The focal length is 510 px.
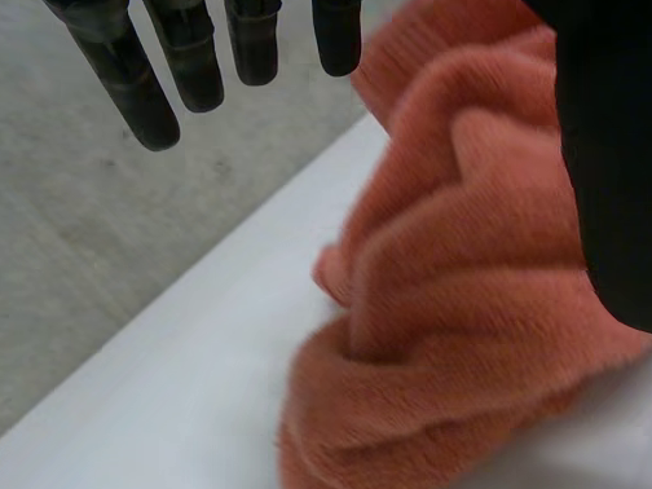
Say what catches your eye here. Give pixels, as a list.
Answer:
- bunched towel (454, 329)

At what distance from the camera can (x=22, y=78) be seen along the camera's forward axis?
53.4 centimetres

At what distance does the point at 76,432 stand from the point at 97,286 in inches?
7.77

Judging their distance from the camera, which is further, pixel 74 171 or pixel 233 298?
pixel 74 171

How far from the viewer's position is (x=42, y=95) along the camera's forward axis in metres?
0.543

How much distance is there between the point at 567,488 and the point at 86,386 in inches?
17.32

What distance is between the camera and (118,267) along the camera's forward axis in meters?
0.580

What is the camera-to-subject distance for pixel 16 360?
0.518m

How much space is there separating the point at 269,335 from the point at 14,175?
0.341 meters

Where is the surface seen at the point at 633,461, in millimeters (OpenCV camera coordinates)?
(116, 82, 183)

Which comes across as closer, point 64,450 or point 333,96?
point 64,450

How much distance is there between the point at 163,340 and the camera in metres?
0.472

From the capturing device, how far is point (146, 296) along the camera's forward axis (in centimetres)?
59.6

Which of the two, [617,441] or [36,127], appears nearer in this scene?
[617,441]

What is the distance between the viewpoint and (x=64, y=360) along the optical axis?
543 millimetres

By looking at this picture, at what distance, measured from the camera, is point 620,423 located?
19.8cm

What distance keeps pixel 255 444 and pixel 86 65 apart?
1.564 feet

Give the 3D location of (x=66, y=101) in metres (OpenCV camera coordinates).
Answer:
(-0.277, -0.153, 0.557)
